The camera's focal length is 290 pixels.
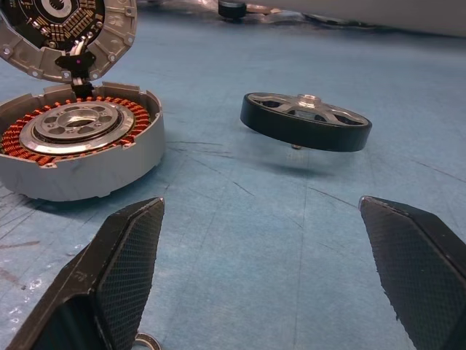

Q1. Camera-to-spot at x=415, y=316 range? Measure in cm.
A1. Somewhere near 7.1 cm.

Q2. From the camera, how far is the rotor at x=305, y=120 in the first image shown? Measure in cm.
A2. 18.0 cm from the camera.

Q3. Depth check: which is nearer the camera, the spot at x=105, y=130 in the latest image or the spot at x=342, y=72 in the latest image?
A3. The spot at x=105, y=130 in the latest image, I think.

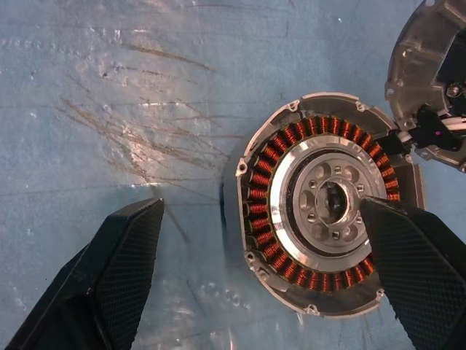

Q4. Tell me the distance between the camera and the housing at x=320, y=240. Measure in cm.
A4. I'd say 12.2 cm.

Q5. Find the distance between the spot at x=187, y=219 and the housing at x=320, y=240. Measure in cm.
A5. About 5.9 cm.

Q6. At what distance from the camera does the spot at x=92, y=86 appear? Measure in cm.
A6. Around 12.3 cm.

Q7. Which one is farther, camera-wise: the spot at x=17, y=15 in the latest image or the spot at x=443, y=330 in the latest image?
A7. The spot at x=17, y=15 in the latest image sits farther back.

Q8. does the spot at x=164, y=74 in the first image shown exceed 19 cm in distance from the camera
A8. yes

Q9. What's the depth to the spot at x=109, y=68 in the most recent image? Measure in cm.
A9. 12.6 cm or so.

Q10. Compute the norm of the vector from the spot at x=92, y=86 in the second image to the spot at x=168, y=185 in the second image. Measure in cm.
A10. I get 5.3 cm.

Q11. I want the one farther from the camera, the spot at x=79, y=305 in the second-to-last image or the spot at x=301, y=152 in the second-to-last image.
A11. The spot at x=301, y=152 in the second-to-last image lies farther out.

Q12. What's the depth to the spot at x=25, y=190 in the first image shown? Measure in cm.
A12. 14.8 cm from the camera.

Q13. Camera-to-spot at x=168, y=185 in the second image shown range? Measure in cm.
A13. Its depth is about 12.8 cm.

